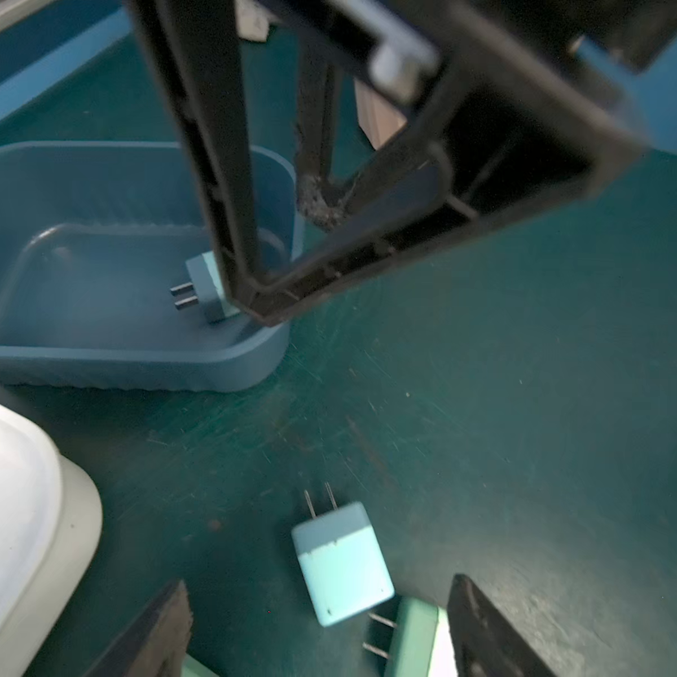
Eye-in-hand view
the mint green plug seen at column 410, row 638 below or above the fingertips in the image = Below
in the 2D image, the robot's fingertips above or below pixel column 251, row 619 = Above
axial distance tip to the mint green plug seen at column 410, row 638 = 1.7 in
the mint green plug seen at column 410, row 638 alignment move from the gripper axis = Right: 1.7 in, down: 4.0 in
